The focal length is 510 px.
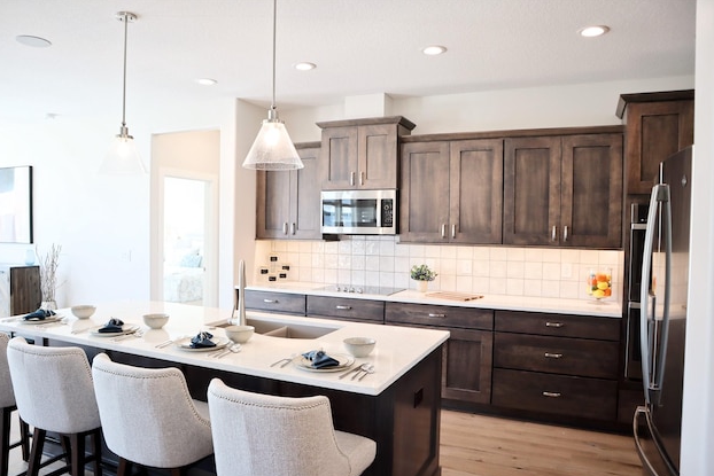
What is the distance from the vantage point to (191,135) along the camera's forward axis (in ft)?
19.5

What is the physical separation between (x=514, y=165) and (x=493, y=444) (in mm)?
2088

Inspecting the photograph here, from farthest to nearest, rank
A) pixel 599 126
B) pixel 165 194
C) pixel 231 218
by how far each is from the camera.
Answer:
pixel 165 194, pixel 231 218, pixel 599 126

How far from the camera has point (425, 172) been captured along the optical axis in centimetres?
434

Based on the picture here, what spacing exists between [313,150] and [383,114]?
76 centimetres

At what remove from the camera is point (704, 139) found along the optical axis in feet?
6.68

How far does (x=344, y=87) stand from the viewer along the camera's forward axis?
4381 mm

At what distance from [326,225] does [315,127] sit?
1.10 metres

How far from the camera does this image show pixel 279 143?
8.10 ft

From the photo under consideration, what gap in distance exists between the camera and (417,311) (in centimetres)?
408

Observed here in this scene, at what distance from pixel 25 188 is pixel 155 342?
4.95m

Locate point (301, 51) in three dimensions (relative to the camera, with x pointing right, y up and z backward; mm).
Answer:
(-379, 1272, -3464)

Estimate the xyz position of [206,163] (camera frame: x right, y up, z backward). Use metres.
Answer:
(-1.85, 0.91, -6.22)

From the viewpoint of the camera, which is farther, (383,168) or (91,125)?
(91,125)

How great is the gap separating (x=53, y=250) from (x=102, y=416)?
469 centimetres

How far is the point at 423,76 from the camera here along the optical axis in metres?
4.01

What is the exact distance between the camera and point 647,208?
11.3 feet

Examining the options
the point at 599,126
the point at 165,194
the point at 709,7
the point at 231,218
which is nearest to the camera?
the point at 709,7

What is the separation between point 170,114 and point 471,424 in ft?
13.2

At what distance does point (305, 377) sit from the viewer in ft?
6.27

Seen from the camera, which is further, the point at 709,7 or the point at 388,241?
the point at 388,241

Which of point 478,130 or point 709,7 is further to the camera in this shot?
point 478,130

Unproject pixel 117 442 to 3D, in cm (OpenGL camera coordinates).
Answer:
(-93, -80, -198)
